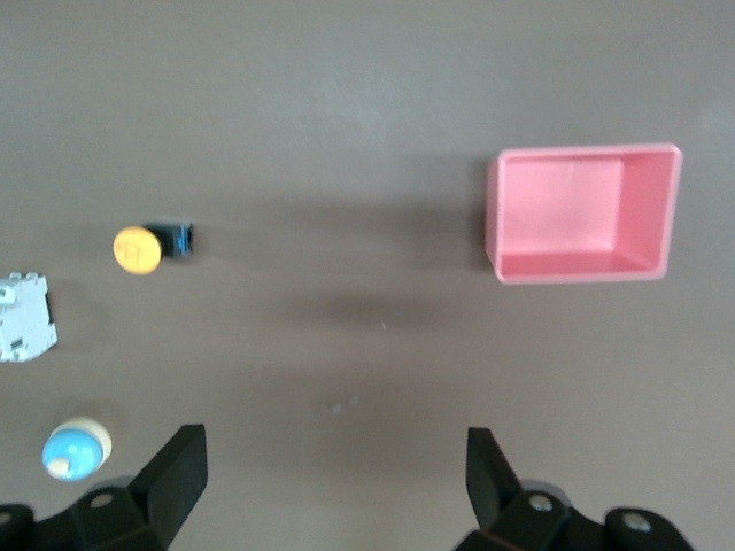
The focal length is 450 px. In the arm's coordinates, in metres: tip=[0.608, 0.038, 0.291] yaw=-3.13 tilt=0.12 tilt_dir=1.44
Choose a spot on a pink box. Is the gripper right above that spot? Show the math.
Pink box: pixel (581, 273)
Going straight down, the gripper lands at: (361, 268)
Gap right in the image ≈ 0.195 m
Gap up in the image ≈ 0.006 m
Image right, in the arm's axes = (cos(yaw), sin(yaw)) = (cos(-3.13), sin(-3.13)) = (-1.000, -0.012)
Image up, in the arm's axes = (-sin(yaw), cos(yaw)) = (0.012, -1.000)
Move = gap right * image right + gap up * image up = 0.195 * (-1.000, -0.012) + 0.006 * (0.012, -1.000) = (-0.195, -0.008) m
Target = tip + move = (0.608, 0.038) + (-0.195, -0.008) = (0.413, 0.030) m
Length of the move = sqrt((-0.195)^2 + (-0.008)^2) = 0.195 m
Lined up (within 0.02 m)? 0.195 >= 0.02, so no
